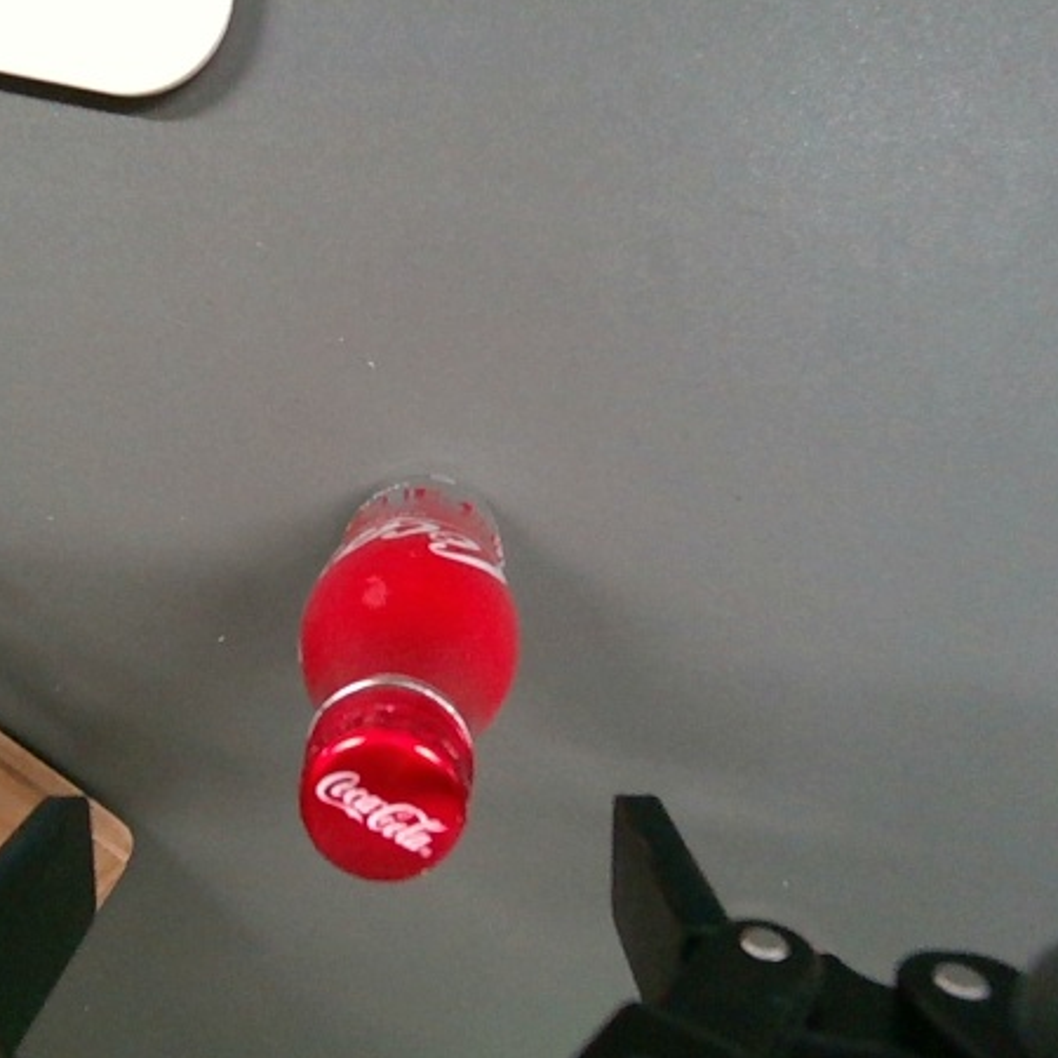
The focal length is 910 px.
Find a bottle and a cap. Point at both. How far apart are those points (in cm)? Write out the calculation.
Bottle: pixel (412, 619), depth ~ 18.9 cm
Cap: pixel (384, 784), depth ~ 14.1 cm
Offset across the image ~ 2.0 cm
Depth offset = 18.9 - 14.1 = 4.8 cm
Straight-line distance = sqrt(offset across the image**2 + depth offset**2) = sqrt(2.0**2 + 4.8**2) = 5.2 cm
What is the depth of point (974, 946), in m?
0.342
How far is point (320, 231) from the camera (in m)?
0.302
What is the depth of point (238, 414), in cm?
31.4
